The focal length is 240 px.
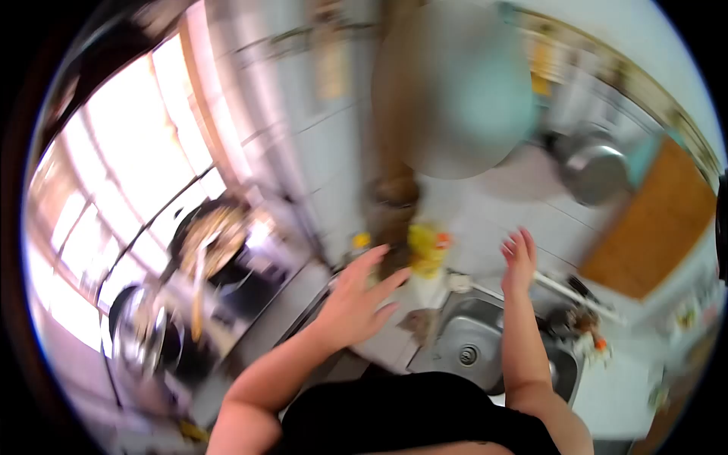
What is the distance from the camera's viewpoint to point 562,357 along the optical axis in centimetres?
65.4

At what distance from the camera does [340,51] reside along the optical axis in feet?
1.151

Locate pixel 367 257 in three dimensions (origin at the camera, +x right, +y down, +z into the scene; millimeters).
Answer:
(-17, 40, 317)

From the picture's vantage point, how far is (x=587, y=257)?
1.660ft

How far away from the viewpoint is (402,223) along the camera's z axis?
2.031 ft

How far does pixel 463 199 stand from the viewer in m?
0.580

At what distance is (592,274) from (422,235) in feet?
1.969

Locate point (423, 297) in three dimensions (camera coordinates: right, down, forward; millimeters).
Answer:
(161, 260, 841)

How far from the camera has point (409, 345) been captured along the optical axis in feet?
2.381

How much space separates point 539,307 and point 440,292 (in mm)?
393

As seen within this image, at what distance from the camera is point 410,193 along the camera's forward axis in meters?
0.547

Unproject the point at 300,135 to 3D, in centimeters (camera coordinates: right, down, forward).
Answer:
(-15.6, -17.8, 41.2)

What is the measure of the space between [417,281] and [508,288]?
0.482m

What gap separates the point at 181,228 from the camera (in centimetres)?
61.0

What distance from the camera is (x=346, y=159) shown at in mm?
546

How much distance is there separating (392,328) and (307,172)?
57.8cm

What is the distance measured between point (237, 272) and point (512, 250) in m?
0.775
